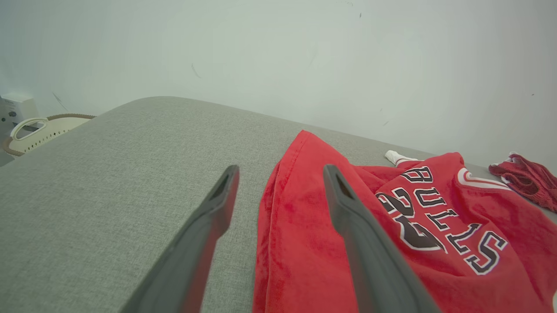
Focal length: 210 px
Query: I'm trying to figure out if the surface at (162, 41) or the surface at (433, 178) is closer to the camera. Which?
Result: Pretty sure it's the surface at (433, 178).
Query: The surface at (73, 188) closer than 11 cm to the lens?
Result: nope
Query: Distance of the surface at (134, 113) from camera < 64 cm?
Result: yep
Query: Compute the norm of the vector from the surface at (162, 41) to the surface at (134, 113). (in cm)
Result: 29.6 cm
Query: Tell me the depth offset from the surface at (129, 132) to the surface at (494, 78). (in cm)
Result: Estimated 25.5 cm.
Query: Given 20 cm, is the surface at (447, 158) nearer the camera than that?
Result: nope
